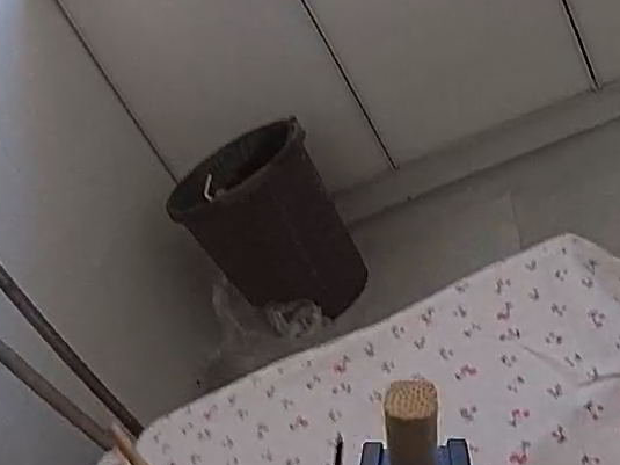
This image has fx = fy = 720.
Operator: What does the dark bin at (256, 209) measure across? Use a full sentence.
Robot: The real-world width of the dark bin at (256, 209) is close to 21.4 cm.
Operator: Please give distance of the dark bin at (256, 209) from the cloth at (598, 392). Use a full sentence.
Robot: In the real scene, the dark bin at (256, 209) and the cloth at (598, 392) are separated by 70.9 cm, point to point.
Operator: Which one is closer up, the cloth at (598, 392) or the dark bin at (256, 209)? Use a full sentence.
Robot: From the camera's viewpoint, the closer of the cloth at (598, 392) and the dark bin at (256, 209) is the cloth.
